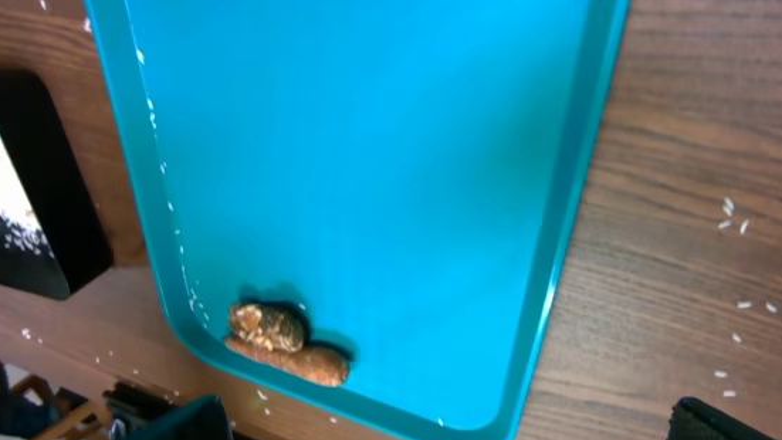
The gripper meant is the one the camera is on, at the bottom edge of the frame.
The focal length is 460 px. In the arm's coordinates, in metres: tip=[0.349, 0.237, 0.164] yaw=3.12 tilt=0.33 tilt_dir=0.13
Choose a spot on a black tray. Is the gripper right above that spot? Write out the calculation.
Black tray: at (39, 183)
Spot straight below the gripper: (553, 180)
Gap right in the image ≈ -0.368 m
Gap up in the image ≈ -0.035 m
Image right, in the arm's axes = (cos(yaw), sin(yaw)) = (cos(3.12), sin(3.12)) = (-1.000, 0.022)
Image up, in the arm's axes = (-sin(yaw), cos(yaw)) = (-0.022, -1.000)
Move = gap right × image right + gap up × image up = -0.368 × (-1.000, 0.022) + (-0.035) × (-0.022, -1.000) = (0.369, 0.027) m
Target = tip + move = (0.349, 0.237) + (0.369, 0.027) = (0.718, 0.264) m
Length of the move = √(0.369² + 0.027²) = 0.370 m
Lined up (within 0.02 m)? 0.370 ≥ 0.02, so no
